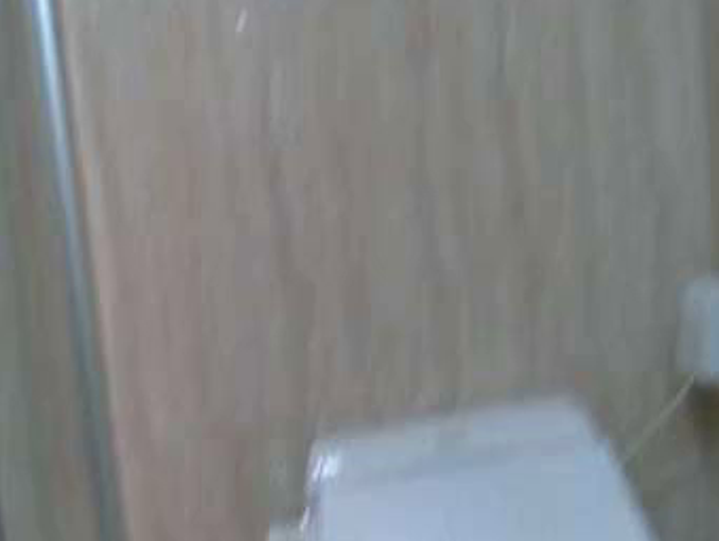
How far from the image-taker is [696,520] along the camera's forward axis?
105.0 centimetres

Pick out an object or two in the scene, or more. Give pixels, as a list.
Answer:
- smooth white toilet lid (488, 527)

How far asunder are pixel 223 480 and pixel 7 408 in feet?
1.168

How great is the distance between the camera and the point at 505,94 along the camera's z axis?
1033 millimetres

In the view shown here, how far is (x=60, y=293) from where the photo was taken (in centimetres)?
100.5

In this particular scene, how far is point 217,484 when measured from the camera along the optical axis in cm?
103.4

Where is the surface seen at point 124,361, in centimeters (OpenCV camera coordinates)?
(-36.5, 10.5, 102.7)

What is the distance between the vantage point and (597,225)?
1.042 metres

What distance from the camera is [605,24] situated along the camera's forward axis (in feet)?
3.403

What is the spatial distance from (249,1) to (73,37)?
0.892 ft

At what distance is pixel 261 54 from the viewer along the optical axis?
1020mm

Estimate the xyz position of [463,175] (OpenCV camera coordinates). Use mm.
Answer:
(142, -99, 1032)

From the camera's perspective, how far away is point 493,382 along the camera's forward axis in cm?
104.2

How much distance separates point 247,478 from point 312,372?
0.526 feet

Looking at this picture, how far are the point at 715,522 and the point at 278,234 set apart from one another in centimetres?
69.2
